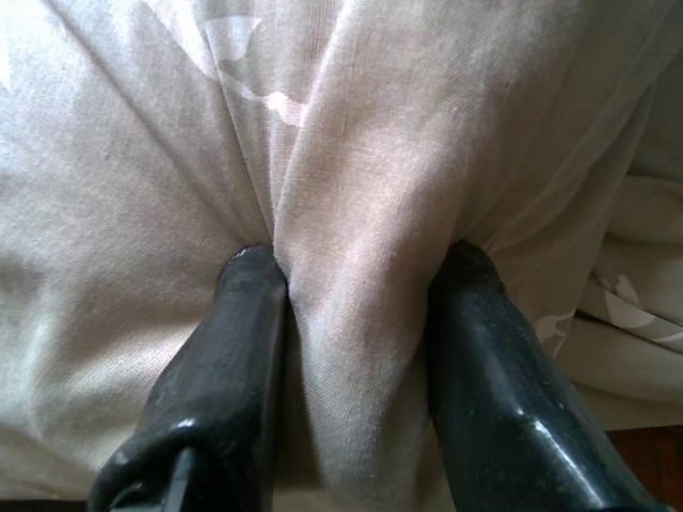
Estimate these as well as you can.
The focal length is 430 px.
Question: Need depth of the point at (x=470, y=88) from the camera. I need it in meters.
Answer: 0.064 m or so.

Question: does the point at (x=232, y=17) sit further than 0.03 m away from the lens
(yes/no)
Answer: yes

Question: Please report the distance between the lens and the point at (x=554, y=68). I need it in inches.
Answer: It's about 2.7 in away.

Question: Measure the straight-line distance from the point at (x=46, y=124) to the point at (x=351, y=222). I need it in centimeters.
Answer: The distance is about 6.4 cm.

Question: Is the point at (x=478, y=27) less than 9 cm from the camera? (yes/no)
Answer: yes

